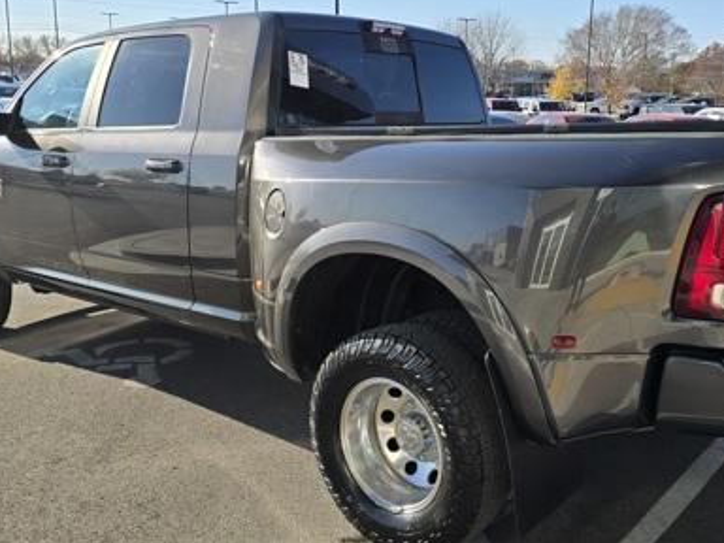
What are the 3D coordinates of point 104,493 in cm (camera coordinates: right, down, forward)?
(-108, 92, 357)

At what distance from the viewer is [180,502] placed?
11.4ft

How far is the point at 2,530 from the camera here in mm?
3277

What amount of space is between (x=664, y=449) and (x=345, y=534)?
1644 mm

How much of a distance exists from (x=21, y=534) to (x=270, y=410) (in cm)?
147

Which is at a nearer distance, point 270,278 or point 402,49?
point 270,278

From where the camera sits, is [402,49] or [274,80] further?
[402,49]

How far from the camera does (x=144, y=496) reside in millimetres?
3532

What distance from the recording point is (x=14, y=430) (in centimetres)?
421

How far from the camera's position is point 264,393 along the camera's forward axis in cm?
470

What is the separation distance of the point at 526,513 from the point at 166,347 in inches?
132

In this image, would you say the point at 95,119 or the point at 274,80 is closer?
the point at 274,80

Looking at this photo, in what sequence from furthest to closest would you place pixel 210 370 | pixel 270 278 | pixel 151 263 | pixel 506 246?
pixel 210 370 → pixel 151 263 → pixel 270 278 → pixel 506 246

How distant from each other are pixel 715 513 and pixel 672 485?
10.6 inches

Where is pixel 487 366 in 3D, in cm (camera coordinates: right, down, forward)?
(42, 31, 272)

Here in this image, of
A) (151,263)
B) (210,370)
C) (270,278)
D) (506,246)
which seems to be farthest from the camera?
(210,370)

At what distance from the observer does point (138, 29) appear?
167 inches

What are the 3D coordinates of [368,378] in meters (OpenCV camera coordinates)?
(0.03, 0.39, 3.03)

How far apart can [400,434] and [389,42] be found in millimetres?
2148

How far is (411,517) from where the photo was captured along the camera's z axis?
297 centimetres

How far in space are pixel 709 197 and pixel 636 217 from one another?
0.67 feet

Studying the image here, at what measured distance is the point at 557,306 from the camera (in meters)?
2.47

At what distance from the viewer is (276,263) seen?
3374 mm
